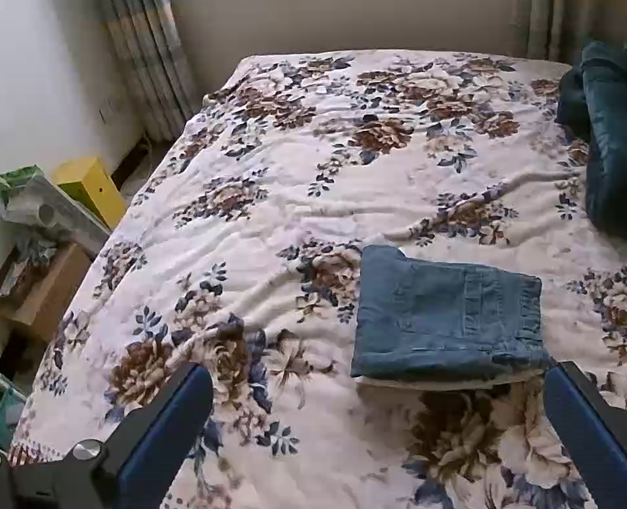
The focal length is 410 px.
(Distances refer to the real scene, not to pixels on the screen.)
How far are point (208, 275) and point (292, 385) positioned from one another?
0.312 meters

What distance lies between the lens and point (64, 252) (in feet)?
4.622

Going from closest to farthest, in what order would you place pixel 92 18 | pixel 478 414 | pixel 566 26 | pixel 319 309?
pixel 478 414, pixel 319 309, pixel 566 26, pixel 92 18

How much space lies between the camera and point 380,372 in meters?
0.536

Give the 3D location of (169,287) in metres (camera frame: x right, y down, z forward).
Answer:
(-0.311, 0.070, 0.824)

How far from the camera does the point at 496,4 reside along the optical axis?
130.4cm

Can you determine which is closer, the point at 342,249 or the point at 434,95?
the point at 342,249

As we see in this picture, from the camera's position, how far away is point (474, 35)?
143.9 centimetres

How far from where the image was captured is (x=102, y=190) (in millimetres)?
1603

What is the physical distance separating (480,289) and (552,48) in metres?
1.316

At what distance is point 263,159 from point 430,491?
87.9 centimetres

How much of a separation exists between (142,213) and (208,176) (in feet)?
0.730

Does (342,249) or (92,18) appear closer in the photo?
(342,249)

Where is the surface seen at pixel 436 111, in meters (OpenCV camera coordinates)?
(0.349, -0.415, 1.076)

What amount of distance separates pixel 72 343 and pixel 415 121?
3.505 ft

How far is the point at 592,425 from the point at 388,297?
0.537m

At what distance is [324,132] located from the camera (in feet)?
3.591

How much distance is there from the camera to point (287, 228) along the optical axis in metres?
0.873

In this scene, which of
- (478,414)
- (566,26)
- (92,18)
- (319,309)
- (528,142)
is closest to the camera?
(478,414)

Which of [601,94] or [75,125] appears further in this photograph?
[75,125]

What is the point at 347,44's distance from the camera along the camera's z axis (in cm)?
165.3

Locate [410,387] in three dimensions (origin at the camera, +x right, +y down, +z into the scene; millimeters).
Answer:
(141, 200, 568)

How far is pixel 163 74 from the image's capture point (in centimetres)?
184.2
